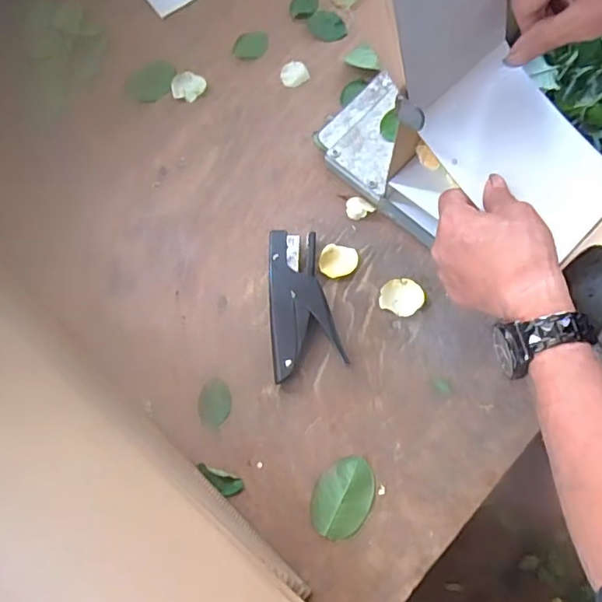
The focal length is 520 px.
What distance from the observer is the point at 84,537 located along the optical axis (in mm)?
444

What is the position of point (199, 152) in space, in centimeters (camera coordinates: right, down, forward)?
(-11.5, -16.9, 58.9)

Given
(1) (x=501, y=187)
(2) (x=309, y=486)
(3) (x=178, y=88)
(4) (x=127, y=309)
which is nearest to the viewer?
(1) (x=501, y=187)

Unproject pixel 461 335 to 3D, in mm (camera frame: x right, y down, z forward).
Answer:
(162, 35, 522)

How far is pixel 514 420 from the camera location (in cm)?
49.8

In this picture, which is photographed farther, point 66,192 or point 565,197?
point 66,192

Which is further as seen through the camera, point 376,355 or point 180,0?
point 180,0

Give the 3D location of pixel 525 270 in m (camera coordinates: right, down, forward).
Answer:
(0.151, -0.021, 0.348)

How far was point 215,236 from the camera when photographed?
22.00 inches

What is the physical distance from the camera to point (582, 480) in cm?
29.4

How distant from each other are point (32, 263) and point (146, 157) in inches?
6.75

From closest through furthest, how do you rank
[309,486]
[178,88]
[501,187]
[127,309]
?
[501,187], [309,486], [127,309], [178,88]

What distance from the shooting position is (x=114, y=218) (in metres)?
0.58

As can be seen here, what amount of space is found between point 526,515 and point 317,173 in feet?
3.15

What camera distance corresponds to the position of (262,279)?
1.788 feet

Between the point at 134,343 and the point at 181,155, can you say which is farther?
the point at 181,155

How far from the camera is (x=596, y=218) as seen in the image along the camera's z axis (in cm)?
44.9

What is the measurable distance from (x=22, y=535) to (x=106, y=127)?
437 millimetres

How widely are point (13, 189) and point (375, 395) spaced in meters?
0.46

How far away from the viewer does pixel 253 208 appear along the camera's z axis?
22.36 inches

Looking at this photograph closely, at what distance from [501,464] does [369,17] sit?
1.322 ft

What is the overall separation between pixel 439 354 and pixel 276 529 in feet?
0.75

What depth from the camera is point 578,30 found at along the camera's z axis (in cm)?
36.7
